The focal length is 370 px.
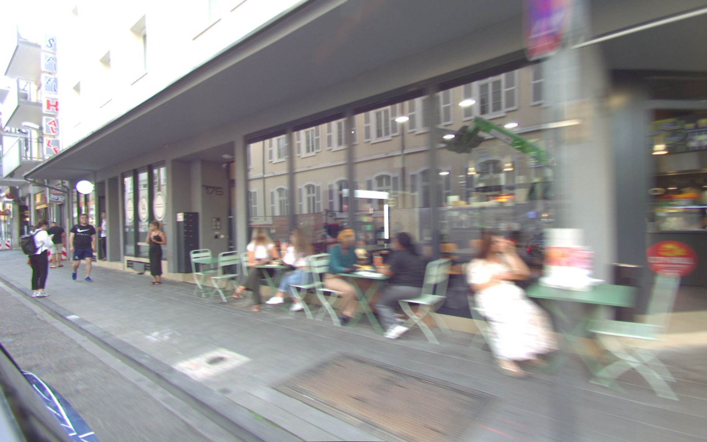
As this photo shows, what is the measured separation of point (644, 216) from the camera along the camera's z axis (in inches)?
164

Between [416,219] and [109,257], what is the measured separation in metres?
10.7

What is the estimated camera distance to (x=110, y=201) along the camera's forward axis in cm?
1302

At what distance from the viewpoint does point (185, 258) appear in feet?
30.9

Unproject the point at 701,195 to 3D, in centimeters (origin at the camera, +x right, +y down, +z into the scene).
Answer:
(583, -39, 606)

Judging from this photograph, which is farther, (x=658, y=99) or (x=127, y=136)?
(x=127, y=136)

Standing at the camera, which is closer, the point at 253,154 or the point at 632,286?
the point at 632,286

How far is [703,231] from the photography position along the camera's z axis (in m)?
5.86

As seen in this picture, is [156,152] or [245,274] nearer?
[245,274]

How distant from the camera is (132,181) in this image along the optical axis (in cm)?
1238

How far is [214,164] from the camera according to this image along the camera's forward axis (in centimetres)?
993

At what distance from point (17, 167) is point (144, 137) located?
13482mm

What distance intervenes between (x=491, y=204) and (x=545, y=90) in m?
6.60

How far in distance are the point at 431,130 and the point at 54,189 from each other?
18.3m

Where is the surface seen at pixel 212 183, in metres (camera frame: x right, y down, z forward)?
(-3.65, -0.95, 9.89)

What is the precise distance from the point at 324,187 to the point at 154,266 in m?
4.60

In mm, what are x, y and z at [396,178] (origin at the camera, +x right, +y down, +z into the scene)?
(1548, -1276, 11813)

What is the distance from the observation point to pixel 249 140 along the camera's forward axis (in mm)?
7330

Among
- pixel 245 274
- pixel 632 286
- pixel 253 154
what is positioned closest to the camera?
pixel 632 286

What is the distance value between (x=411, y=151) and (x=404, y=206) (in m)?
6.66

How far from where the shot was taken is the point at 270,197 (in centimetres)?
784

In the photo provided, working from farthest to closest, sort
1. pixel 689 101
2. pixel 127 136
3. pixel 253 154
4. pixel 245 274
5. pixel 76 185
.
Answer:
pixel 76 185 → pixel 127 136 → pixel 253 154 → pixel 245 274 → pixel 689 101

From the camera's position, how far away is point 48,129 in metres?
16.6
